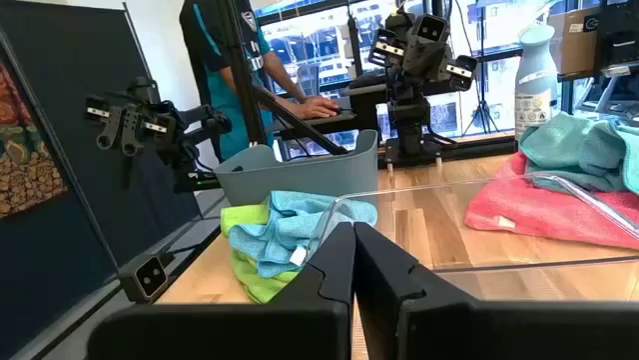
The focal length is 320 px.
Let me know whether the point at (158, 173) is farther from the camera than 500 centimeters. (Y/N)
N
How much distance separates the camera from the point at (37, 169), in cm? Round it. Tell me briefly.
The point at (37, 169) is at a depth of 180 centimeters.
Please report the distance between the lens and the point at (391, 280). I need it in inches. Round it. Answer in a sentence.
The estimated depth of the point at (391, 280) from the camera is 3 inches.
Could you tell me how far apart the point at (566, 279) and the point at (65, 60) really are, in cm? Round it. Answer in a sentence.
A straight line from the point at (566, 279) to the point at (65, 60) would be 260 centimeters long.
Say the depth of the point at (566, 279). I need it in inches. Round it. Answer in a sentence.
Seen from the camera, the point at (566, 279) lies at a depth of 13 inches.
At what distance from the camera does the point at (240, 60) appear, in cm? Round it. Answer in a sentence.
The distance from the camera to the point at (240, 60) is 73 centimeters.
